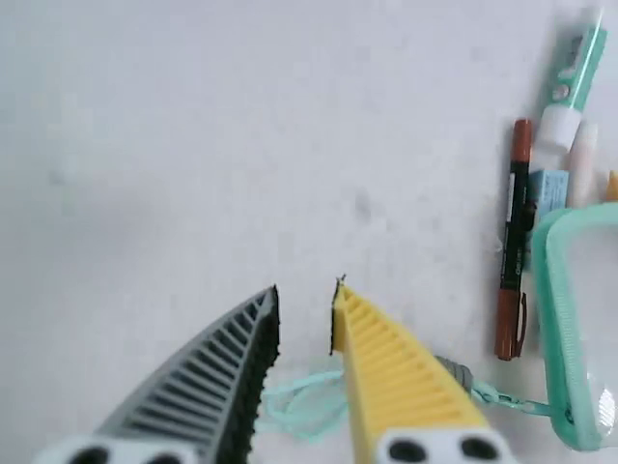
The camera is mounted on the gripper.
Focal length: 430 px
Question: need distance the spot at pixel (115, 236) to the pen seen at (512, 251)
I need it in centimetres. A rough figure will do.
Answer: around 23cm

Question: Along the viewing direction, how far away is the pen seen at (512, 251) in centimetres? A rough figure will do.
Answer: around 24cm

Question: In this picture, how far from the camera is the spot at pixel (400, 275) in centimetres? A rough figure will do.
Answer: around 25cm

